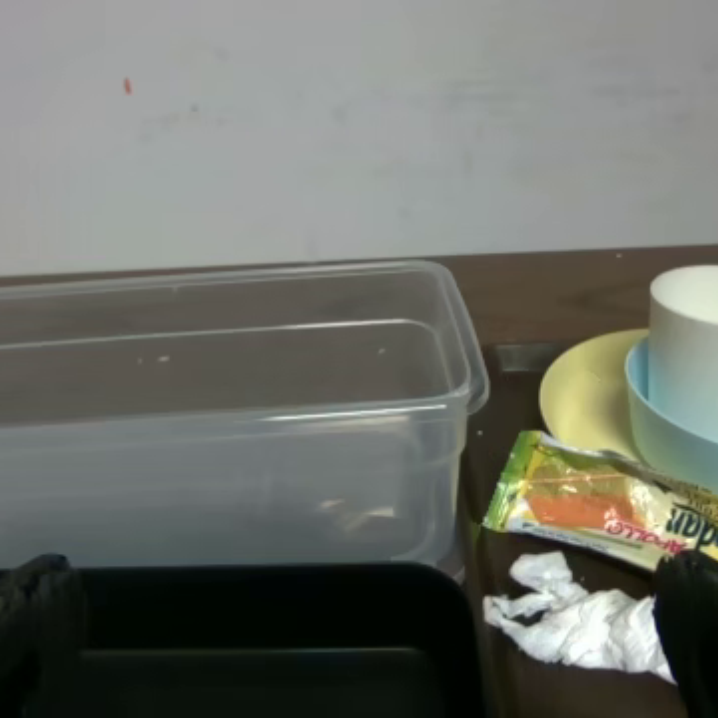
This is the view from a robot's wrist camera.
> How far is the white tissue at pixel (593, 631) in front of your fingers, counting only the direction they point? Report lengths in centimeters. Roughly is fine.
10 cm
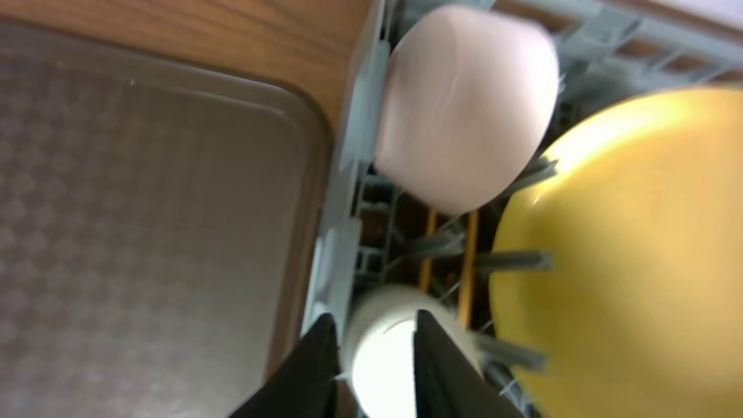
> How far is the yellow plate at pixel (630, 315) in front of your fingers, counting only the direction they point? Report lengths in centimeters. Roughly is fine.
9 cm
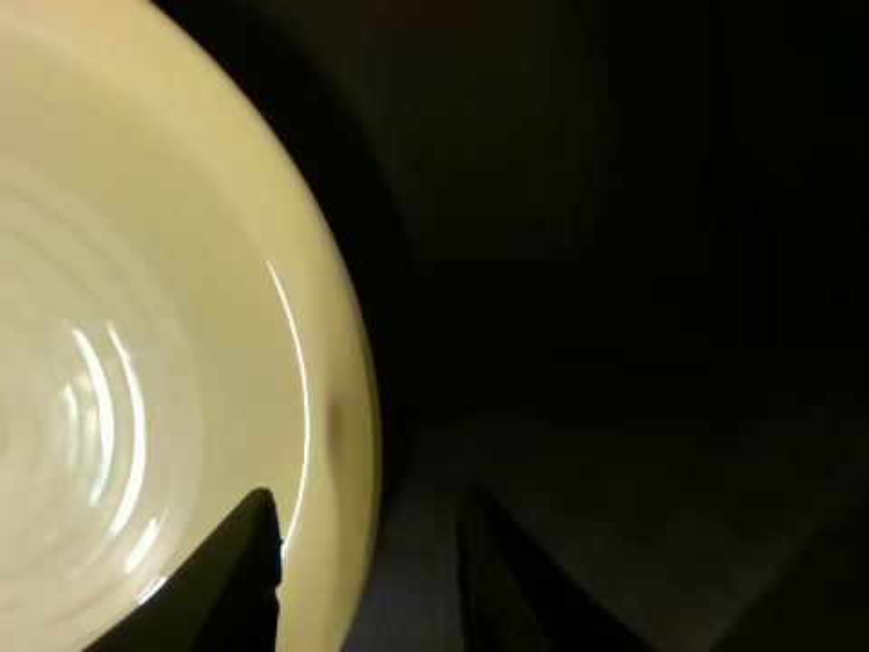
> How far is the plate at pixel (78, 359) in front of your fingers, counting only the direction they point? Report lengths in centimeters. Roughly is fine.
3 cm
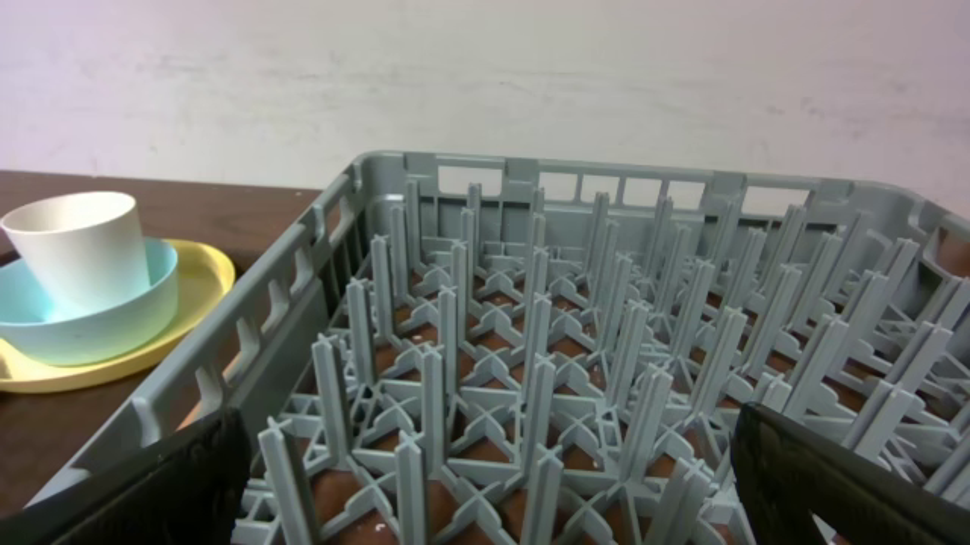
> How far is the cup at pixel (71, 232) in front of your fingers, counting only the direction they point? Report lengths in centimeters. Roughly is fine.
21 cm
